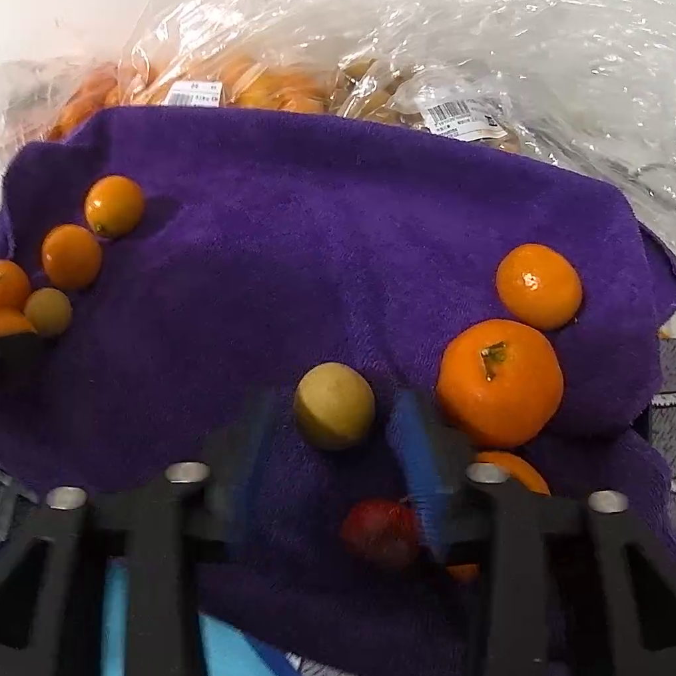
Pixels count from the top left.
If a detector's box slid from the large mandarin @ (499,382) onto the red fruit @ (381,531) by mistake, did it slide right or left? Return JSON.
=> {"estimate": "left"}
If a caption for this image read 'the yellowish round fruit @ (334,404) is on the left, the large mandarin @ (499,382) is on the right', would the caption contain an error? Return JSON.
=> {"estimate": "no"}
